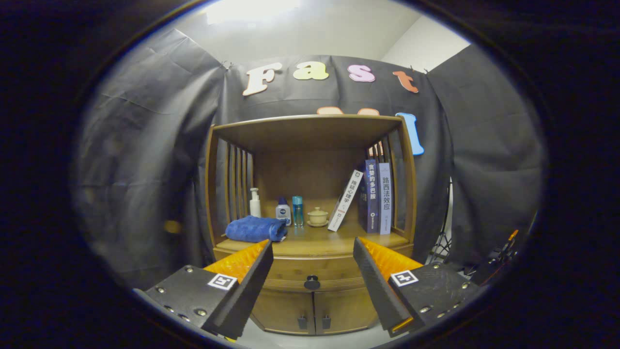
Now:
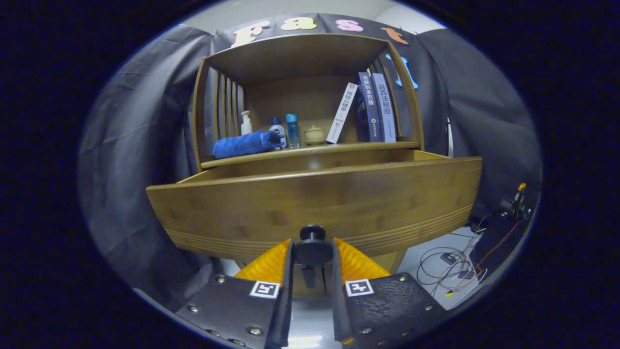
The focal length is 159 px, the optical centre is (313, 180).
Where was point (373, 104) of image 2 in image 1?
[375, 198]
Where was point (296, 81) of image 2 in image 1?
[305, 154]
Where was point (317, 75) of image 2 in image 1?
[325, 149]
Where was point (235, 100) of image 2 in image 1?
[245, 171]
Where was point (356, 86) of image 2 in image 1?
[361, 174]
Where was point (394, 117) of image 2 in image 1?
[392, 209]
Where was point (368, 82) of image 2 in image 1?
[373, 172]
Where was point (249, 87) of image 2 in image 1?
[258, 154]
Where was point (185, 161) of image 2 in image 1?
[193, 214]
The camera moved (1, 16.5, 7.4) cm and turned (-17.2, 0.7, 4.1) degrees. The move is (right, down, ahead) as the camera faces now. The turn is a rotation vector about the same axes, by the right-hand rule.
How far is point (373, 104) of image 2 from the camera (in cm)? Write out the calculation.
In image 1: (375, 198)
Lens distortion: too large to triangulate
Depth: about 39.6 cm
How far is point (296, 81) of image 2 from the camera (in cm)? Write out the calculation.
In image 1: (305, 154)
Lens distortion: too large to triangulate
Depth: about 57.2 cm
